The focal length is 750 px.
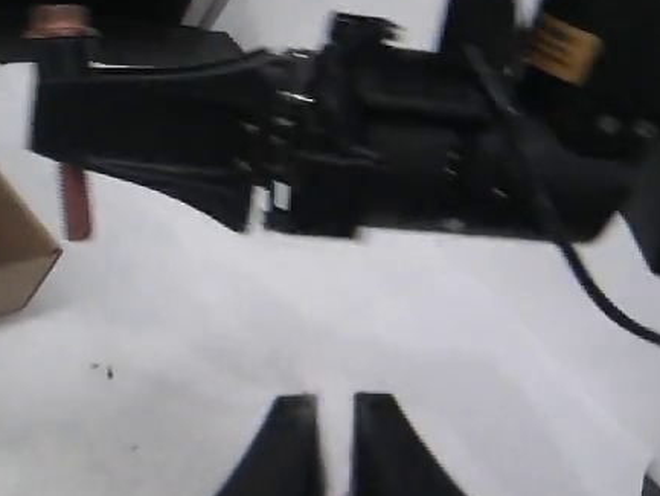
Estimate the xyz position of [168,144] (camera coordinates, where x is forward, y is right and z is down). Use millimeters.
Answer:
(229, -49, -32)

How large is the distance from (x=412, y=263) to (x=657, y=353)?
0.797ft

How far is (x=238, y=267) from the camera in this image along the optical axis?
0.524 m

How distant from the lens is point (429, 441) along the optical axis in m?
0.518

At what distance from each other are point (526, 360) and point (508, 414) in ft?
0.326

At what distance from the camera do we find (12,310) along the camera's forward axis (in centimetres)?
38.0

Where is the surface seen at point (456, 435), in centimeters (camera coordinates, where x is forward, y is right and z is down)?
(54.4, 9.1, 13.5)

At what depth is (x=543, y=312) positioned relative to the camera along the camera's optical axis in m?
0.749

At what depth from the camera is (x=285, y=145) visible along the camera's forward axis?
8.88 inches

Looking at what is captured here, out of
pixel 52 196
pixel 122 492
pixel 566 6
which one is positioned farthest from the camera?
pixel 52 196

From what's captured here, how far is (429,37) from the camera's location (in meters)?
0.724

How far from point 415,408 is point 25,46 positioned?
0.385 m

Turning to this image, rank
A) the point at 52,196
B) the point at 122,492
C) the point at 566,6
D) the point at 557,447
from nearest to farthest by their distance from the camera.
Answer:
the point at 566,6 < the point at 122,492 < the point at 52,196 < the point at 557,447

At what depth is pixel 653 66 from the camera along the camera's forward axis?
0.217m

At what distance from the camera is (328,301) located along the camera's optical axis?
1.845 feet

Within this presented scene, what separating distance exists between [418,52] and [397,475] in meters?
0.176

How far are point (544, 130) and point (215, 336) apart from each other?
281 mm

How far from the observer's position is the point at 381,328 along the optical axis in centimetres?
58.1

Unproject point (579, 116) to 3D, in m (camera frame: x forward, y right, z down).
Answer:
(0.229, 0.076, -0.040)

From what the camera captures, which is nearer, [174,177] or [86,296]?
[174,177]

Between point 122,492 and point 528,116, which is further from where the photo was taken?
point 122,492

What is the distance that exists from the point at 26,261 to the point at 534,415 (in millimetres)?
444

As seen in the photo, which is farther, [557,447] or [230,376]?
[557,447]
